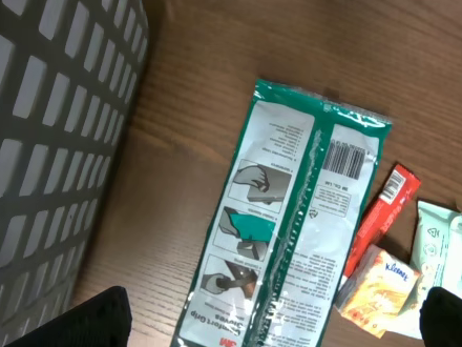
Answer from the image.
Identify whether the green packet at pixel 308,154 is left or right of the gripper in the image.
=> Right.
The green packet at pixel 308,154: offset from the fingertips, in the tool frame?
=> Right by 3.2 cm, down by 4.5 cm, forward by 23.5 cm.
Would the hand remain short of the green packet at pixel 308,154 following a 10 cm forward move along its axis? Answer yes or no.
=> Yes.
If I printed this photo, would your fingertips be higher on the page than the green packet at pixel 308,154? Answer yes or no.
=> No.
